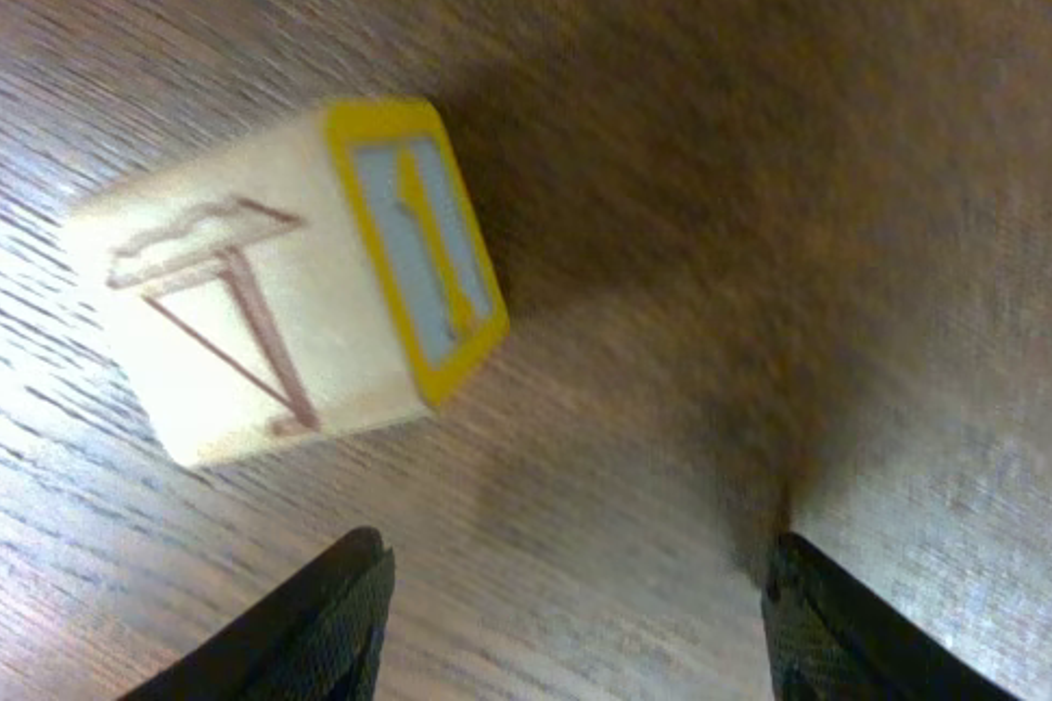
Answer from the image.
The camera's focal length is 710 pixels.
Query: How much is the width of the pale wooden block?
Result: Around 2.7 cm
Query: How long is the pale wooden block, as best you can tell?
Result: Around 4.0 cm
